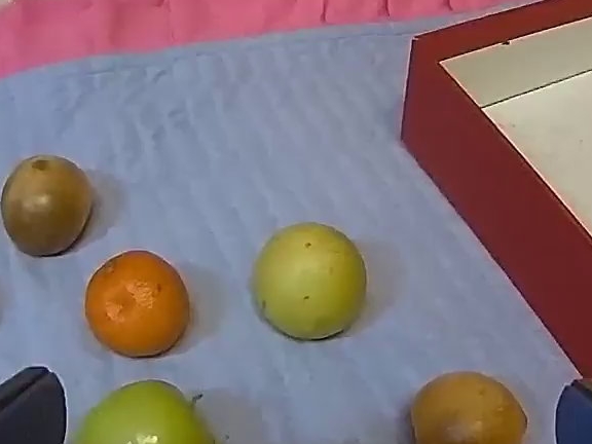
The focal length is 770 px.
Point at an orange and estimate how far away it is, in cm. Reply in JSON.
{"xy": [137, 306], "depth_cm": 29.0}
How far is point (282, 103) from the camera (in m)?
0.431
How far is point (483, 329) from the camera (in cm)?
33.5
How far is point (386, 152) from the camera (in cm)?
41.2
